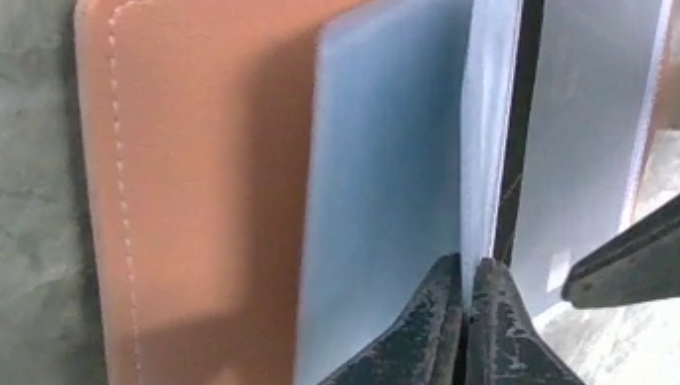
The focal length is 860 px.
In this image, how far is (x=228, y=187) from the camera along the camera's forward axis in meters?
0.14

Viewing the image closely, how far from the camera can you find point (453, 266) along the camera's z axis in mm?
135

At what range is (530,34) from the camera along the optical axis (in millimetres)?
166

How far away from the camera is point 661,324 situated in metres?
0.30

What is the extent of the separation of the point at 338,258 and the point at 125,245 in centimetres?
4.1

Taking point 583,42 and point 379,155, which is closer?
point 379,155

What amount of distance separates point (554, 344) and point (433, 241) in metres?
0.09

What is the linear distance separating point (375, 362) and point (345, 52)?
0.210 ft

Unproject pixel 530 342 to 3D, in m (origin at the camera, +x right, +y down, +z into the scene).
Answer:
(0.023, 0.018, 0.101)

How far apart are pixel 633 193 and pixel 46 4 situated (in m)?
0.17

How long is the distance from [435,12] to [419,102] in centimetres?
1.7

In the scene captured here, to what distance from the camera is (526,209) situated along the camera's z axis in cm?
18.8

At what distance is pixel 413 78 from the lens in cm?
15.9

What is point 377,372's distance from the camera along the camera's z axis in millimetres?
94

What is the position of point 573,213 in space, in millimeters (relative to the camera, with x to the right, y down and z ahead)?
(58, 5, 206)

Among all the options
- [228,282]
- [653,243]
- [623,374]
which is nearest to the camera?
[228,282]

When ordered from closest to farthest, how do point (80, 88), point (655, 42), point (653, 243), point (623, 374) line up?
point (80, 88), point (653, 243), point (655, 42), point (623, 374)

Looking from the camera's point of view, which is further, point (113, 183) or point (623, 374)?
point (623, 374)

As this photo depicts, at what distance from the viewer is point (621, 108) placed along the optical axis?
20.4cm

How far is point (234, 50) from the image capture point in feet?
0.44

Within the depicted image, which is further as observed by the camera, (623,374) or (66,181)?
(623,374)

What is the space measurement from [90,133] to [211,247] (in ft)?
0.10

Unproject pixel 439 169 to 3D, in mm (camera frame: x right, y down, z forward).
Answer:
(20, -5, 174)
